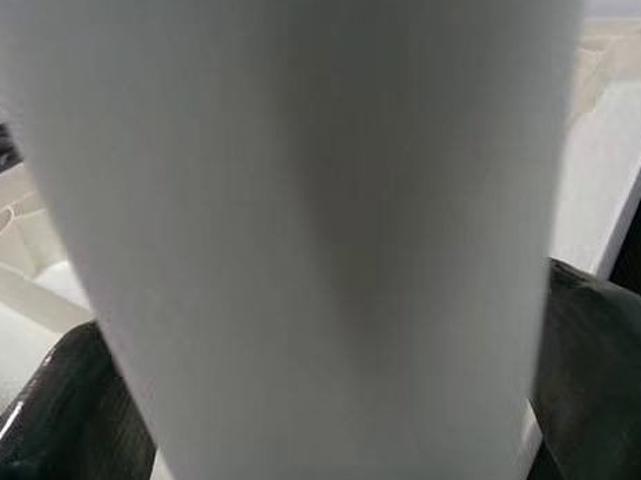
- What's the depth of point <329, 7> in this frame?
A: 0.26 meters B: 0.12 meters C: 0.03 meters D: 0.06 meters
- D
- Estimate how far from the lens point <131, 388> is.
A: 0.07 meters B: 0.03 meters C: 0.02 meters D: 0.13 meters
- A
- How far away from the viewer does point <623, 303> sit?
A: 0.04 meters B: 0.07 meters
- B
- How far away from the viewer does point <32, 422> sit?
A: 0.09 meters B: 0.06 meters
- B
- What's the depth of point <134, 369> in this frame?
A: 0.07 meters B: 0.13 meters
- A
